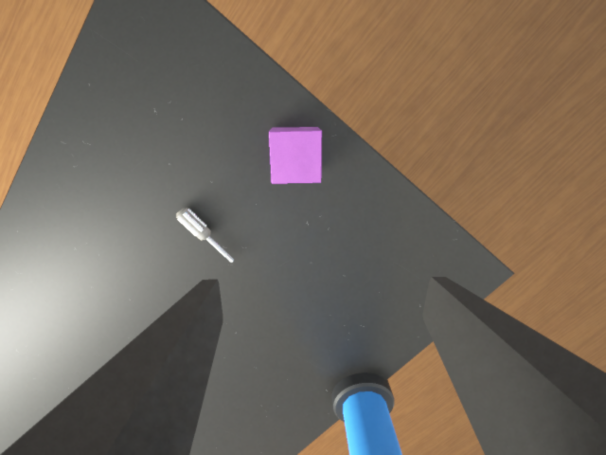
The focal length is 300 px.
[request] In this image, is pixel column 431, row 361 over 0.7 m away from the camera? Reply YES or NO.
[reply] YES
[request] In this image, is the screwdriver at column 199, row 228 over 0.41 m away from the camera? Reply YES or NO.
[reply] NO
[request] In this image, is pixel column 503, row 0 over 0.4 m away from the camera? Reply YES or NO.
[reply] YES
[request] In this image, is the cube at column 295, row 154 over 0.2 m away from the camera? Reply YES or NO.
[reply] YES
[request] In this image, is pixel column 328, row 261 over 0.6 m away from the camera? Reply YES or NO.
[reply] NO
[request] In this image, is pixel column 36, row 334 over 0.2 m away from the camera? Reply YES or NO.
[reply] YES
